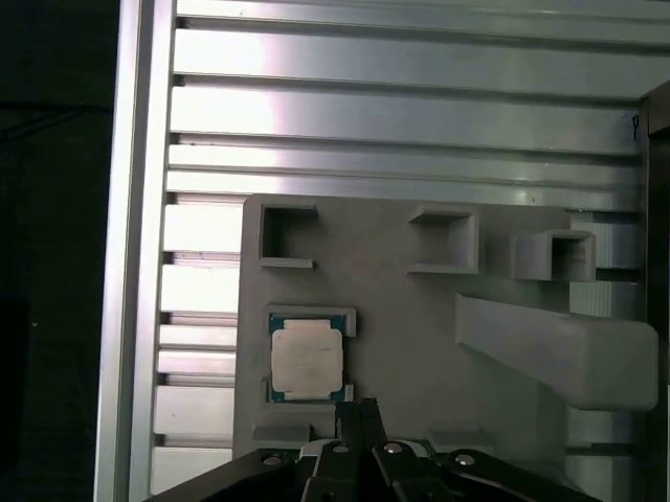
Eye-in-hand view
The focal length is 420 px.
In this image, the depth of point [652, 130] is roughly 26.6 centimeters.
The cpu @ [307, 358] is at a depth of 25.3 centimeters.
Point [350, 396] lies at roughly 25.5 centimeters from the camera.
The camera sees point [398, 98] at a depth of 28.2 centimeters.
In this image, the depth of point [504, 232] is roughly 27.5 centimeters.
